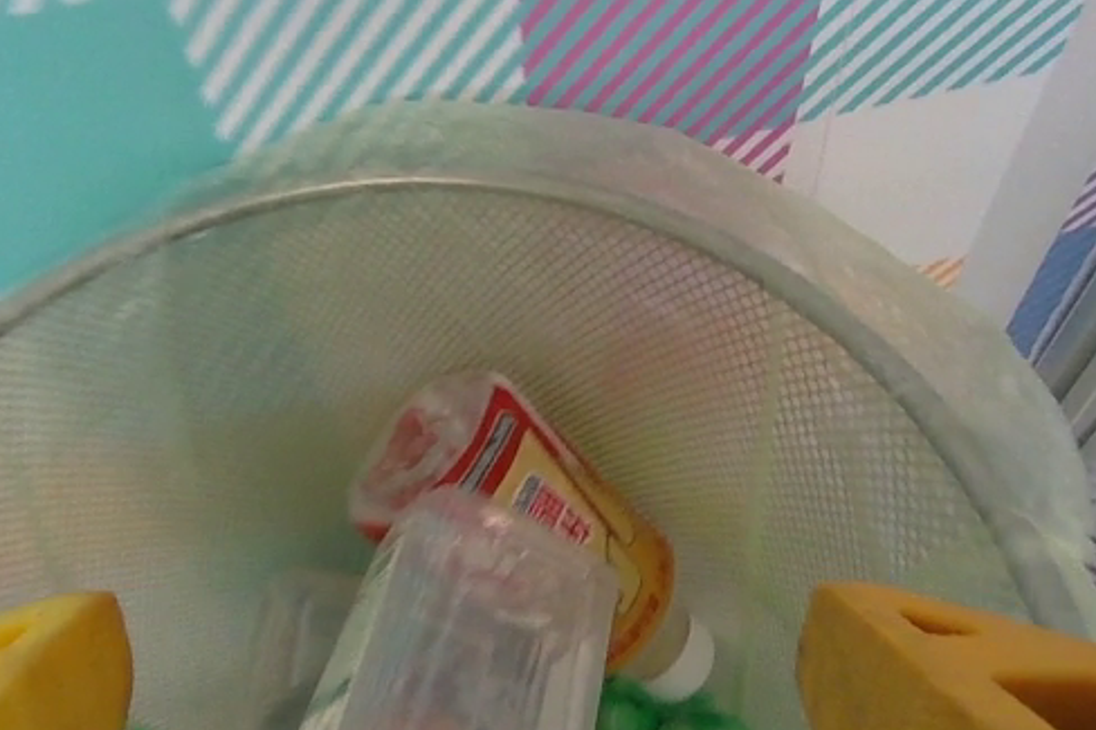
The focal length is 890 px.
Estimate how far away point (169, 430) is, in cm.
27.2
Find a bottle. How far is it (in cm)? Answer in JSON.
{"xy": [506, 445], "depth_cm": 26.5}
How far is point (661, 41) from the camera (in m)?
0.252
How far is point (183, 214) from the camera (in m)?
0.240
